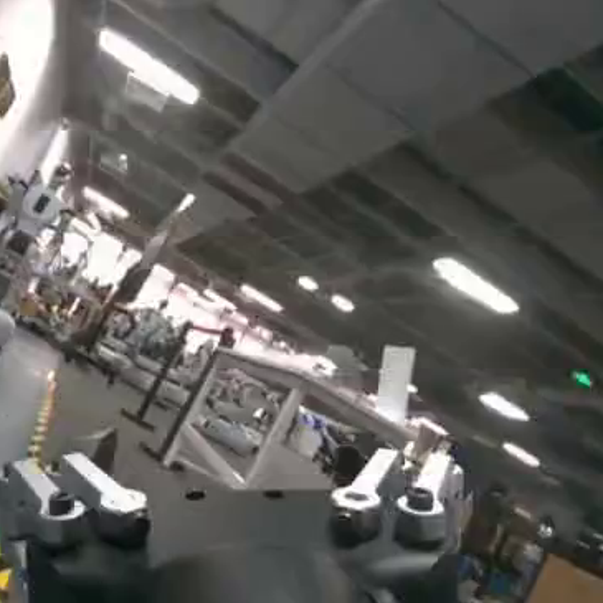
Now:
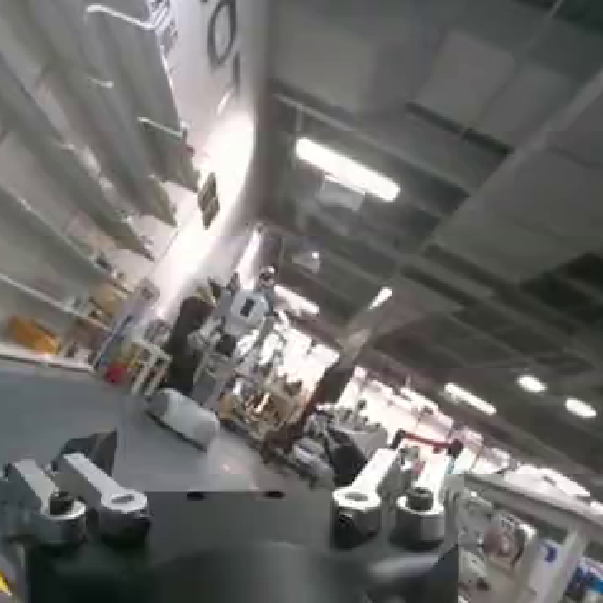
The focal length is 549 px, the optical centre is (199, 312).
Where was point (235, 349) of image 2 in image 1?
[29, 247]
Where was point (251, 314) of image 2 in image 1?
[45, 211]
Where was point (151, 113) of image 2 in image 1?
out of view
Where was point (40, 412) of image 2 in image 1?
out of view
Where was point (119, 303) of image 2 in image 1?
out of view
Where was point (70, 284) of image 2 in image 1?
out of view
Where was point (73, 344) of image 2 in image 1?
out of view
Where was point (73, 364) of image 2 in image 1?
out of view
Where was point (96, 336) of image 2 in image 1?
out of view
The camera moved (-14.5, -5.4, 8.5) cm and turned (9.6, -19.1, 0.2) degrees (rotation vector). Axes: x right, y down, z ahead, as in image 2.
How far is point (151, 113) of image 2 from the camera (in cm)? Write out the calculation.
Match in image 1: out of view, so can't triangulate
Depth ≈ 331.2 cm
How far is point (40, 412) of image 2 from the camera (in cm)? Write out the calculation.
Match in image 1: out of view, so can't triangulate
Depth ≈ 254.2 cm
